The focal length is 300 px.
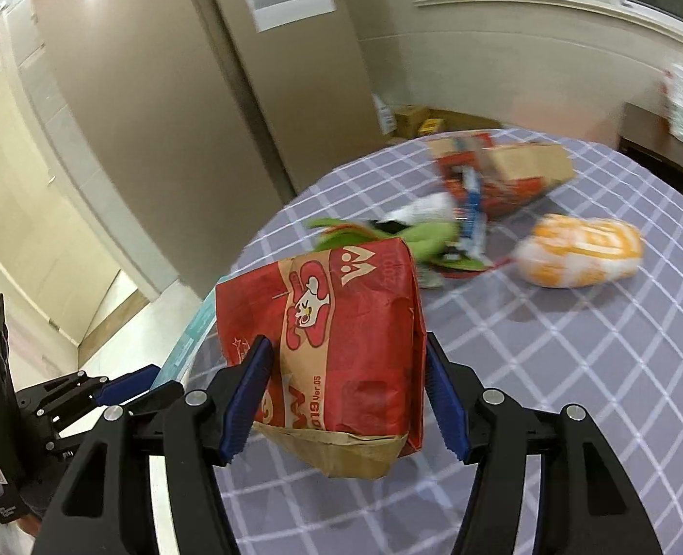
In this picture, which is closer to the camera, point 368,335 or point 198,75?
point 368,335

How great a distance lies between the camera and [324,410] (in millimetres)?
96

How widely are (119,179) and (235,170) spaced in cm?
33.9

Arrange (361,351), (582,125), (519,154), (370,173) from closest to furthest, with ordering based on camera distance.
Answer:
1. (361,351)
2. (519,154)
3. (370,173)
4. (582,125)

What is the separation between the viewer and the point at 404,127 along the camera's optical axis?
1.171m

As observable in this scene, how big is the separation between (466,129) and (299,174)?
2.578ft

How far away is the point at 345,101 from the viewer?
35.05 inches

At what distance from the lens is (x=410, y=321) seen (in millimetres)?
99

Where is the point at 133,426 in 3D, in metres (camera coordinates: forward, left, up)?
(0.063, 0.060, -0.044)

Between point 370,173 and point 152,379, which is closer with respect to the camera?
point 152,379

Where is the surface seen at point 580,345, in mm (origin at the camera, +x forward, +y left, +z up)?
(143, -153, -46)

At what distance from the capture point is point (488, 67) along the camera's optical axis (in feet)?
2.753

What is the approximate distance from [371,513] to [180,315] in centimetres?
146.8

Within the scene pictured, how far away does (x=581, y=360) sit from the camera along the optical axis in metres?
0.137

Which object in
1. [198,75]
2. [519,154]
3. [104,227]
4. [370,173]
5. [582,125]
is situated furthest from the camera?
[104,227]

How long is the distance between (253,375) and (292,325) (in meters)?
0.027

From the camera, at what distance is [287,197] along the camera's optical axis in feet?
3.157

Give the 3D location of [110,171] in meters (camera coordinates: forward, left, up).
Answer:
(0.554, 0.589, 0.260)

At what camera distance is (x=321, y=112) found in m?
0.857

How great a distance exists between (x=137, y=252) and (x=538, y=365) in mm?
1709

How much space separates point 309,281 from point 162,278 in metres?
1.712

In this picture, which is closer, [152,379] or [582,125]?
[152,379]

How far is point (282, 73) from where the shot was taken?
2.315ft
